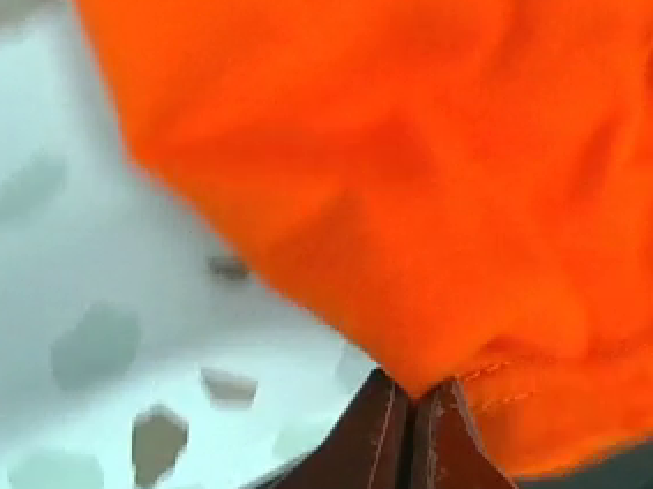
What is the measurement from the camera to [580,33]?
6.53 inches

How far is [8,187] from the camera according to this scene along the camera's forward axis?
167mm

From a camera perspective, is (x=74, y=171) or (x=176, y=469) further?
(x=176, y=469)

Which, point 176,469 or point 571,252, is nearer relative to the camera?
point 571,252

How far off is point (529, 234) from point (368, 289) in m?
0.03

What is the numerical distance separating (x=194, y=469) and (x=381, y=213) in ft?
0.27

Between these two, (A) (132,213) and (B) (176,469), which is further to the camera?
(B) (176,469)

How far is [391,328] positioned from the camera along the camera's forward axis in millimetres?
149

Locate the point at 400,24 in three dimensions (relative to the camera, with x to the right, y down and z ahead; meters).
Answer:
(0.013, -0.039, 0.160)

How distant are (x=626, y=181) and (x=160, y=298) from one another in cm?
9.5

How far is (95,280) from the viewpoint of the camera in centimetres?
17.8

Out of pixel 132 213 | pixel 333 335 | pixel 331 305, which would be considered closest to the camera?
pixel 331 305

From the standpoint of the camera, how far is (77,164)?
16.8 centimetres

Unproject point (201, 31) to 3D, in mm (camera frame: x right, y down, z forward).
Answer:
(-20, -35, 151)

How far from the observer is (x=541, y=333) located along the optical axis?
15.5cm

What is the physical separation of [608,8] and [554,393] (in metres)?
0.07

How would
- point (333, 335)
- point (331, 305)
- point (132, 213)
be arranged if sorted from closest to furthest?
point (331, 305) → point (132, 213) → point (333, 335)

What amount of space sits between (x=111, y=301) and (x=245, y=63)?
0.06 metres

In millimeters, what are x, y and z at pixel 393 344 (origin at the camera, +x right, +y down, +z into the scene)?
(11, 16, 148)

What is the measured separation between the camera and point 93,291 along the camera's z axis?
0.588 ft

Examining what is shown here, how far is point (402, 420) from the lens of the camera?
0.12 m

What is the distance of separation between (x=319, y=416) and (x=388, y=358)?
0.206 feet

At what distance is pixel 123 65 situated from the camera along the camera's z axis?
0.15 meters
